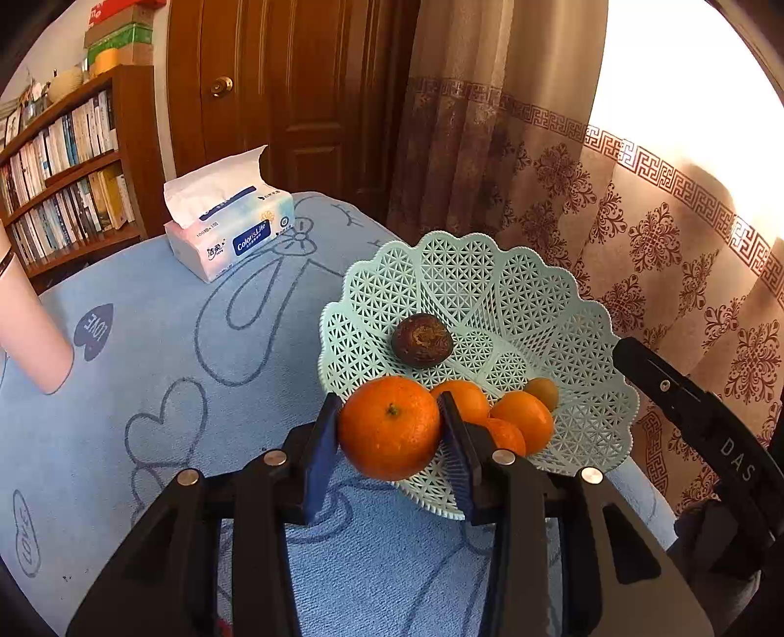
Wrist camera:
Q: What's the minimum gripper opening that fits around the small brown fruit at column 423, row 343?
a. 6.9cm
b. 4.1cm
A: b
Q: What's the minimum gripper opening that fits around the orange at column 387, row 423?
a. 0.9cm
b. 7.0cm
c. 3.5cm
d. 1.7cm
A: c
Q: what depth is the small brown fruit at column 423, row 343 at
a. 11.4cm
b. 36.3cm
c. 20.4cm
d. 64.7cm
A: c
Q: Now find how far the tissue box at column 224, row 235 is from the small brown fruit at column 423, row 343.
a. 20.9cm
b. 13.3cm
A: a
